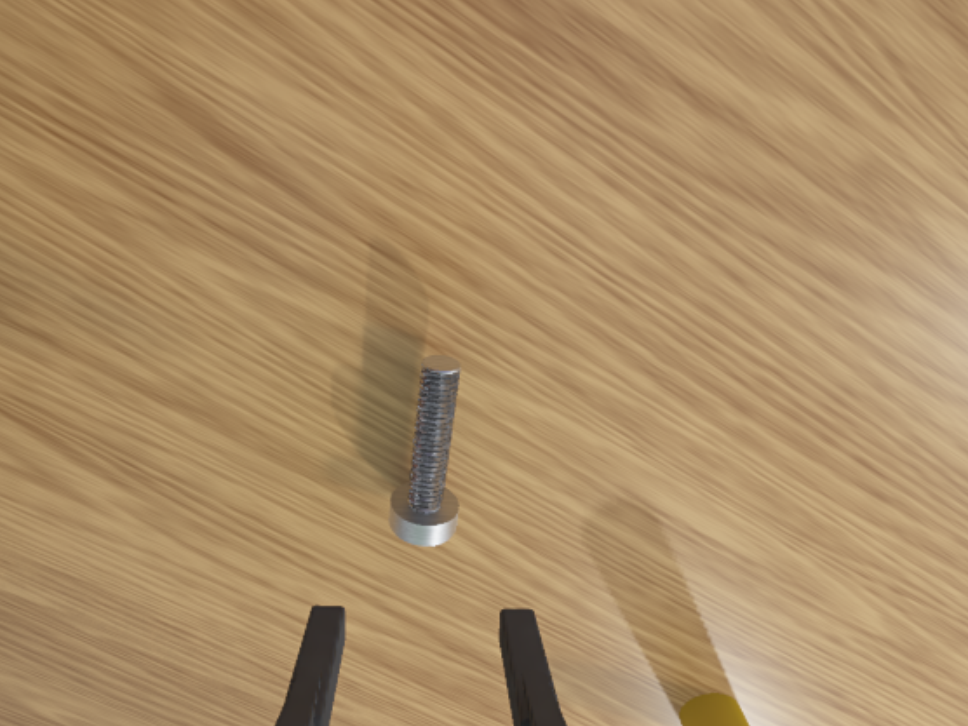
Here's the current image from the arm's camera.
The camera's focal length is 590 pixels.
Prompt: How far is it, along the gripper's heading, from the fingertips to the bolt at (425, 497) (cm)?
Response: 6.1 cm

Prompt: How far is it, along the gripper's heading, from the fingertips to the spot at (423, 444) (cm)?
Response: 5.8 cm

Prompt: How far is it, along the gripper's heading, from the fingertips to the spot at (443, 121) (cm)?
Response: 5.7 cm

